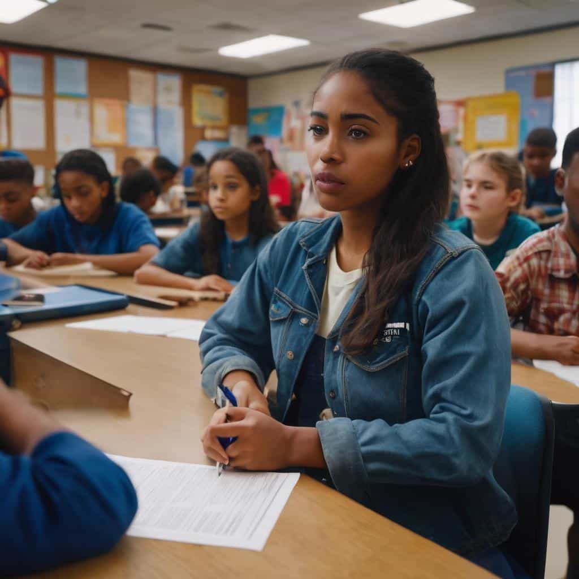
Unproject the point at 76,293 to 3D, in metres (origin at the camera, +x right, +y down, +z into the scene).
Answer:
(-0.71, 0.01, 2.07)

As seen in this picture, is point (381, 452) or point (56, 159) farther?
point (56, 159)

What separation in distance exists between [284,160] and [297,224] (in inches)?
302

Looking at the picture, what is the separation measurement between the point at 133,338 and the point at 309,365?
686mm

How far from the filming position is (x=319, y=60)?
7793mm

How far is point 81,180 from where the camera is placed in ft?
8.95

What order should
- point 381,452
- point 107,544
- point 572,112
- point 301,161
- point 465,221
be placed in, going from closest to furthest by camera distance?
point 107,544 → point 381,452 → point 465,221 → point 572,112 → point 301,161

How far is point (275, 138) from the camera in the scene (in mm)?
8828

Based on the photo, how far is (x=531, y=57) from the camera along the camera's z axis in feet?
20.0

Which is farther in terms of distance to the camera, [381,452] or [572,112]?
[572,112]

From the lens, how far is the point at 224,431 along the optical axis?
2.77 ft

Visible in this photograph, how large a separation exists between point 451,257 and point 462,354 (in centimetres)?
15

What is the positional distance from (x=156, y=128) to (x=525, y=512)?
25.9ft

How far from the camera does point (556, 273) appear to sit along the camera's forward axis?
1.62 m

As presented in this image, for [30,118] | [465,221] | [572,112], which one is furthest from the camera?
[30,118]

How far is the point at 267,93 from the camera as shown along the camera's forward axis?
29.1 ft

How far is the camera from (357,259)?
108 cm

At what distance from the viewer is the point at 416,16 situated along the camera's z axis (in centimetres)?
553

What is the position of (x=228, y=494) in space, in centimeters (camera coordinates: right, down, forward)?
(-8, 26, 79)

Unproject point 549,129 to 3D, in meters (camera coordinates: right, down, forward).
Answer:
(2.14, -1.32, 5.12)

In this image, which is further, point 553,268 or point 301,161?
point 301,161

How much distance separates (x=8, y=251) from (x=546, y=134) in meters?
4.06

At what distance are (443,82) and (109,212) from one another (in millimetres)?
5049
